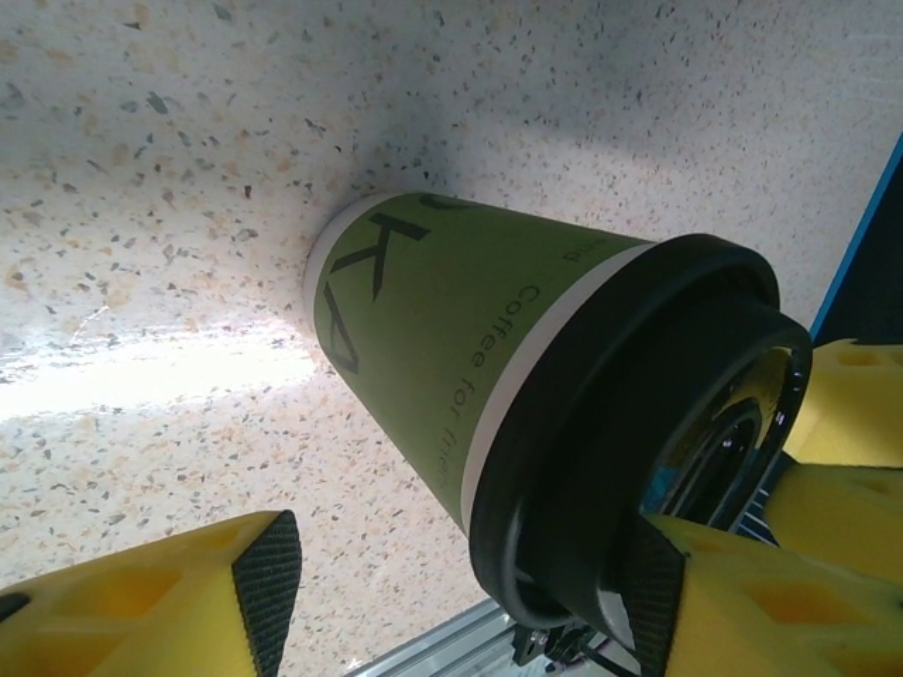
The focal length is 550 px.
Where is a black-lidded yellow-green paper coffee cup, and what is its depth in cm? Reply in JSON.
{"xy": [510, 342], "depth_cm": 9.4}
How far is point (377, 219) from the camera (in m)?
0.150
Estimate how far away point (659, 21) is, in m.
0.224
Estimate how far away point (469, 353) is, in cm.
9.9
